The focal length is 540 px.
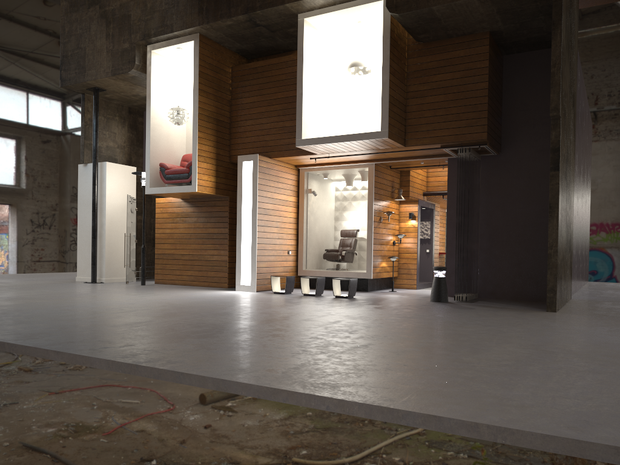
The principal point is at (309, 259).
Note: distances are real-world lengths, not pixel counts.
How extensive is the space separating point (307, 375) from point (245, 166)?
28.7 feet

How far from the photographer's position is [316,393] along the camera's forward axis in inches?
138

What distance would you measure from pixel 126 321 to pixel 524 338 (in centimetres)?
480

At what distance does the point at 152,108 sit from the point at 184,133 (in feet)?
3.79

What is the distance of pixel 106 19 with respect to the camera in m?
13.0

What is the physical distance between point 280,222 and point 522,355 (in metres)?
8.44

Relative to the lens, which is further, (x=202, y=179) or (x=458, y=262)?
(x=202, y=179)

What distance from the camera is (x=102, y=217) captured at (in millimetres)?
14268

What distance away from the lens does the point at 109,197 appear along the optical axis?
563 inches

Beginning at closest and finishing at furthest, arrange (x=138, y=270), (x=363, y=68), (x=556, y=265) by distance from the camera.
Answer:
(x=556, y=265)
(x=363, y=68)
(x=138, y=270)

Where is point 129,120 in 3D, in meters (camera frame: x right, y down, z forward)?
(-5.29, -4.07, 15.75)

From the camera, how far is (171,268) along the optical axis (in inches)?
548

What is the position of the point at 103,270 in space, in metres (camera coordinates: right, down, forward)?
(-5.47, 0.31, 14.24)

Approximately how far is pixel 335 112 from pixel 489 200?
391cm

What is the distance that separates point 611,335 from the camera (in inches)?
250

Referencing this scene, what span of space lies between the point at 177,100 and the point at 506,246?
8587 mm

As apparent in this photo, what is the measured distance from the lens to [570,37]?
10025mm

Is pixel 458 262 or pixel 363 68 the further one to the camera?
pixel 363 68

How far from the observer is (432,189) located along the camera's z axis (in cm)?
1496

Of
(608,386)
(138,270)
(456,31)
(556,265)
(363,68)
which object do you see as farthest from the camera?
(138,270)

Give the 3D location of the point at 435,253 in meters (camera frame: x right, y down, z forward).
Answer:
(3.94, -0.17, 16.82)

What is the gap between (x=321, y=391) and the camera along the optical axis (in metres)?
3.58

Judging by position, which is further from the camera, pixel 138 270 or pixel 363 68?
pixel 138 270
